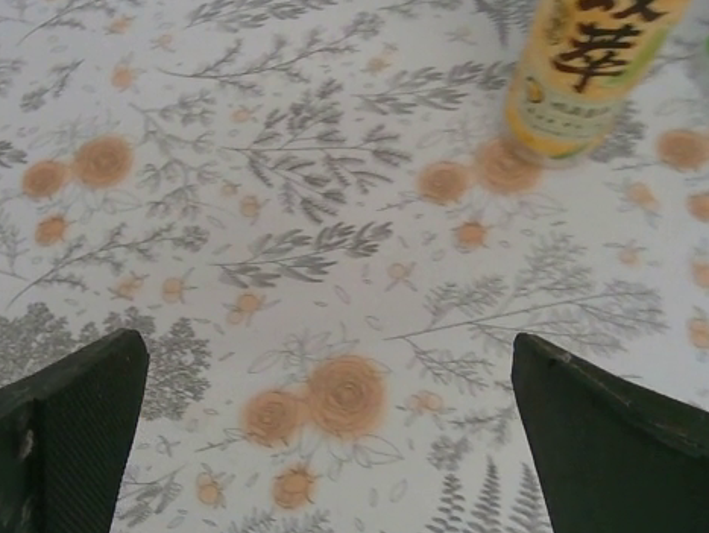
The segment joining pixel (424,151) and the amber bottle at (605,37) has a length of 13cm.
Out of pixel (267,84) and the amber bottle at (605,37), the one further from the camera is pixel (267,84).
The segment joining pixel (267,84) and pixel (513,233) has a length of 19cm.
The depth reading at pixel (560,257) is 35cm.
